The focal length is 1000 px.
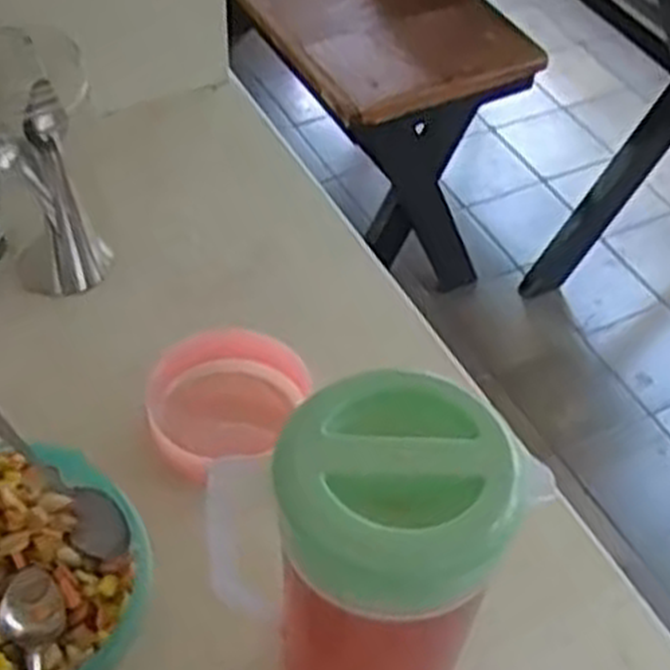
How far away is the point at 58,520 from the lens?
0.647 m

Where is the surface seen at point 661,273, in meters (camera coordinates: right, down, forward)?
(0.706, -0.133, 2.171)

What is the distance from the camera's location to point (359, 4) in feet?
5.824

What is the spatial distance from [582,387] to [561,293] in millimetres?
221

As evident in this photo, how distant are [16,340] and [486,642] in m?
0.462

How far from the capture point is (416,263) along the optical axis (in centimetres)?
200.9

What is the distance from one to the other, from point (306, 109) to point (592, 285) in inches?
34.55

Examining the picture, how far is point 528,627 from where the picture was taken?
73.1 centimetres

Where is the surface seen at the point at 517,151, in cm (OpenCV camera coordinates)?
(44.7, -45.0, 246.2)

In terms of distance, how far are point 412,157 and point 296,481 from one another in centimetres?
133.5

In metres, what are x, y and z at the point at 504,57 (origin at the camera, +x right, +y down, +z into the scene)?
(0.300, -0.493, 1.790)

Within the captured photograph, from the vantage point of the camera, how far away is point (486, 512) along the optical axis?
0.488m

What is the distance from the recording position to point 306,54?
5.299ft

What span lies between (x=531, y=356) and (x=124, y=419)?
123.2 centimetres

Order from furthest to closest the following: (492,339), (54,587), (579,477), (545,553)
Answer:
(492,339), (579,477), (545,553), (54,587)

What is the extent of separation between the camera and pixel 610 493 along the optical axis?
5.847 ft

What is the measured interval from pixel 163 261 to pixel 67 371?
0.436ft

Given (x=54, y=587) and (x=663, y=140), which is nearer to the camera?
(x=54, y=587)

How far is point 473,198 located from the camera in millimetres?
2294

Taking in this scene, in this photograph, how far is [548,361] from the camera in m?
2.002

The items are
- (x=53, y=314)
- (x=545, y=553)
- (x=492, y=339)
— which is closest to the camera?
(x=545, y=553)

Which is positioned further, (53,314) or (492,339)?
(492,339)

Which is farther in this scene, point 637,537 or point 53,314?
point 637,537
